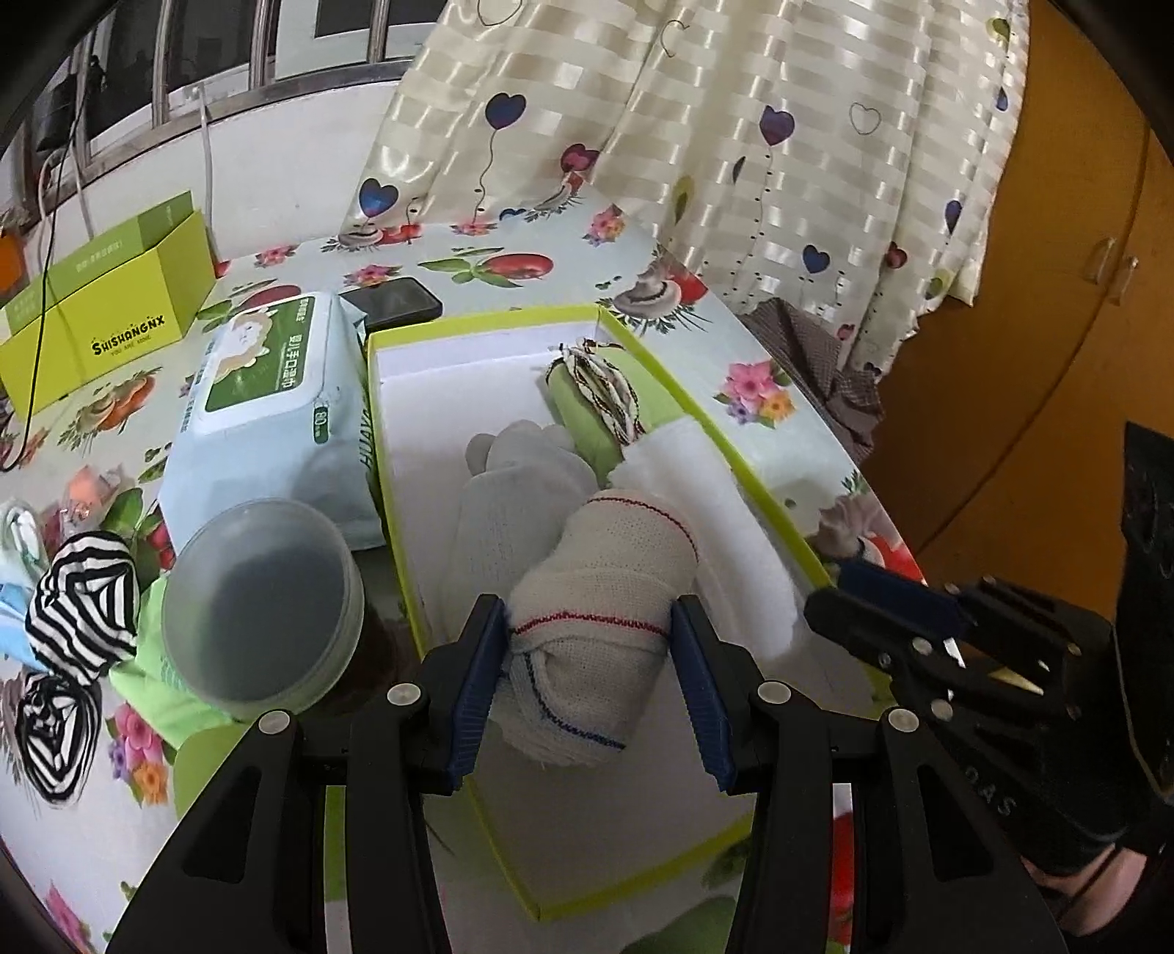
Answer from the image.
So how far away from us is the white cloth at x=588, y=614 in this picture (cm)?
10.4cm.
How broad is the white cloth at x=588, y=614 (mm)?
42mm.
